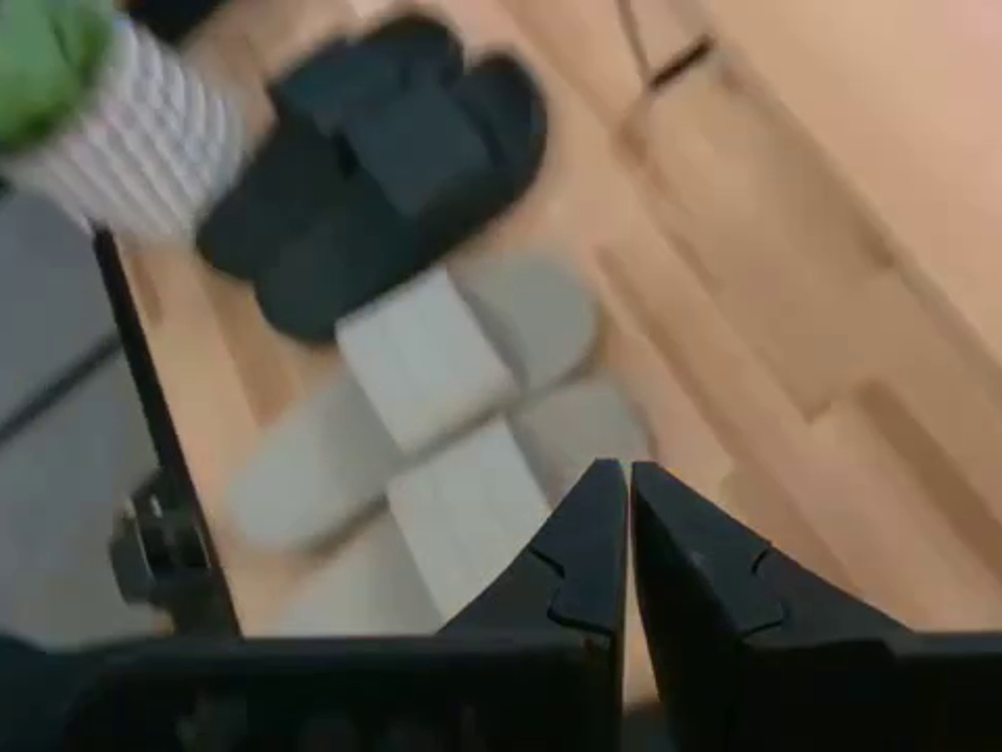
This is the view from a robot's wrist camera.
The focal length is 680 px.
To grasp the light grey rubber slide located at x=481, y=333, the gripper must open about 9 centimeters.
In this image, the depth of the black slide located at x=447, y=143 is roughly 40 centimeters.
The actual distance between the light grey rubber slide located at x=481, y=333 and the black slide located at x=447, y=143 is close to 13 centimeters.
